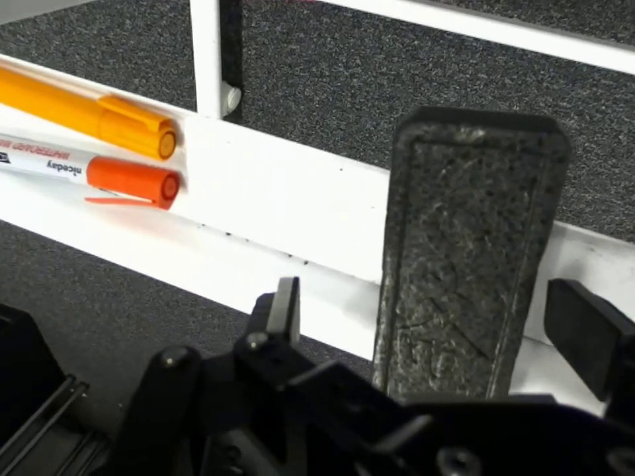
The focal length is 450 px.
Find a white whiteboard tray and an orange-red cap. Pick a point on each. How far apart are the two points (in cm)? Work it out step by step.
White whiteboard tray: at (286, 178), depth ≈ 19.7 cm
Orange-red cap: at (127, 177), depth ≈ 21.6 cm
Difference in the image plane ≈ 7.8 cm
Depth difference = 21.6 - 19.7 = 1.9 cm
Distance = sqrt(difference in the image plane^2 + depth difference^2) = sqrt(7.8^2 + 1.9^2) = 8.0 cm
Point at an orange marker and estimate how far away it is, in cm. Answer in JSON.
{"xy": [57, 102], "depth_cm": 20.6}
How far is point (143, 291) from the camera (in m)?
1.753
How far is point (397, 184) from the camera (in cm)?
14.1
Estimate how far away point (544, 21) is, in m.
0.796
